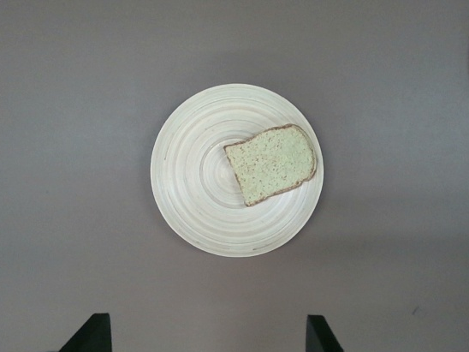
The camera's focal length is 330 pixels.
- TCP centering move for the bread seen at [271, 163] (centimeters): right 8.2 and up 10.5
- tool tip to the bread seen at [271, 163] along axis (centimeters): 42.1
